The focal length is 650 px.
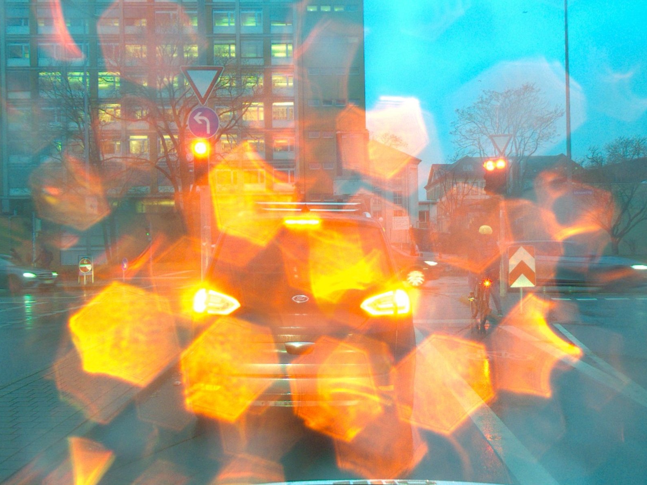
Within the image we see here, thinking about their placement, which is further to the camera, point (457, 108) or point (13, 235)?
point (13, 235)

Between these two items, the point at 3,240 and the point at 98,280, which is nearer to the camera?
the point at 98,280

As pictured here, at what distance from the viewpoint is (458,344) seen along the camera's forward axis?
1245 centimetres

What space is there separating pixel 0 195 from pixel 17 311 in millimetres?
56486

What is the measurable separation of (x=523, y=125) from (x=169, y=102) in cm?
808

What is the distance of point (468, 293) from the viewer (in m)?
12.5

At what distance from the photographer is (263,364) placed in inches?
183

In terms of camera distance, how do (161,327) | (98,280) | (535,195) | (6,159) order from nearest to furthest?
(161,327) → (535,195) → (98,280) → (6,159)

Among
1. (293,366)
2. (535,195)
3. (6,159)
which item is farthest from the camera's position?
(6,159)

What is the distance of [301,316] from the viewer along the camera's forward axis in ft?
15.4

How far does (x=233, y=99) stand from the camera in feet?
41.4

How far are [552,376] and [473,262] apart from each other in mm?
2463

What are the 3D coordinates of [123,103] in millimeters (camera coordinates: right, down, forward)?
(-3708, -2467, 12290)

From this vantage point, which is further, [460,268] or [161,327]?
[460,268]

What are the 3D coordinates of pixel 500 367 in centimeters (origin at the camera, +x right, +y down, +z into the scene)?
(334, 224, 1218)

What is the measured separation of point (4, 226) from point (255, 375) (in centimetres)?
6885

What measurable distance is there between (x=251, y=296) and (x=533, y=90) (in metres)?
12.3

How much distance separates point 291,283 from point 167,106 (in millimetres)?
8656

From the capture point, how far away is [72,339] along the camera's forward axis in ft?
92.9

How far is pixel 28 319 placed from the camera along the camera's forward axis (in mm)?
27828

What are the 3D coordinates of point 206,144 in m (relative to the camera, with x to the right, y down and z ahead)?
(-2.26, -1.81, 12.66)

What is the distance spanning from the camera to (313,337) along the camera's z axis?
4.69m

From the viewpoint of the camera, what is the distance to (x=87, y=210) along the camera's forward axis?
2988cm
